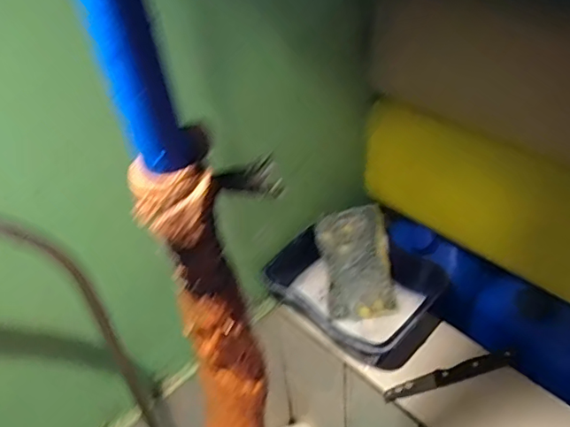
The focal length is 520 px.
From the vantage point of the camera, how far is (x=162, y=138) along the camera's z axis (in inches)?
7.18

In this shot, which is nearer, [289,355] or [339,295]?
[339,295]

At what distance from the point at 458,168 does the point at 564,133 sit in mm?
133

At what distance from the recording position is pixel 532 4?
1.710ft

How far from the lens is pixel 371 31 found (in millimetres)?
677

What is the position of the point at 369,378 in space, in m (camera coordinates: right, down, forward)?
(0.106, 0.208, 0.653)

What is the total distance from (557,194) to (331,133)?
1.137 ft

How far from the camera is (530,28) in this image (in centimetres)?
54.5

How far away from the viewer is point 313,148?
2.683 ft

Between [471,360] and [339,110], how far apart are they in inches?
15.29

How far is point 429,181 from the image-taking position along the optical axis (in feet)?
2.113

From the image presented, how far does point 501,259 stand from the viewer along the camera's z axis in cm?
63.3

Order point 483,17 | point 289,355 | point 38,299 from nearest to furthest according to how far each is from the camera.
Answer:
1. point 38,299
2. point 483,17
3. point 289,355

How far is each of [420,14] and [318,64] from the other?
7.18 inches

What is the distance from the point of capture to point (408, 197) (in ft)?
2.238

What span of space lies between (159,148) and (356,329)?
55.0 cm

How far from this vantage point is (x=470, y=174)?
0.601 m

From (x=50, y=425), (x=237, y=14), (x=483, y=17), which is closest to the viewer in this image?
(x=483, y=17)

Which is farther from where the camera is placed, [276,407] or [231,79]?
[276,407]

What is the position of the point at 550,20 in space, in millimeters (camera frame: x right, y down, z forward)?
(264, -192, 522)

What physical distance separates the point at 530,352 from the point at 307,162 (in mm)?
605

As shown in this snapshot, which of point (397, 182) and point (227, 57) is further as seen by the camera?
point (227, 57)

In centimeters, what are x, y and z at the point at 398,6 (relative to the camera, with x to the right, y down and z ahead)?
(13.6, -24.8, 62.6)
